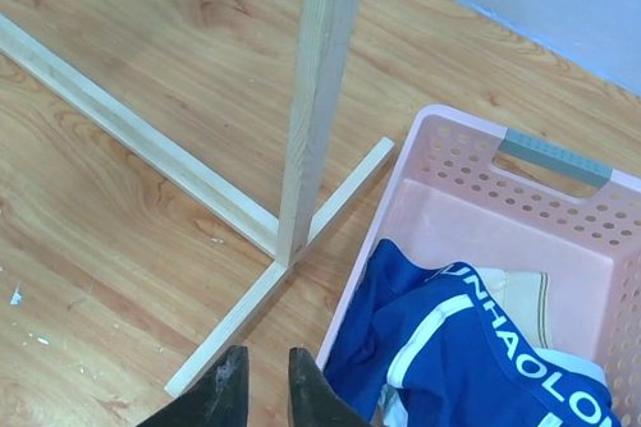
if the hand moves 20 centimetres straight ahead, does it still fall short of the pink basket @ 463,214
yes
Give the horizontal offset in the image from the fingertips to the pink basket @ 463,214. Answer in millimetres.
It's 150 millimetres to the right.
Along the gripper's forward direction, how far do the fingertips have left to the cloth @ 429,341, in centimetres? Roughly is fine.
It's 10 centimetres.
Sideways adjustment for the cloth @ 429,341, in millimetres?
That's 85 millimetres to the right.
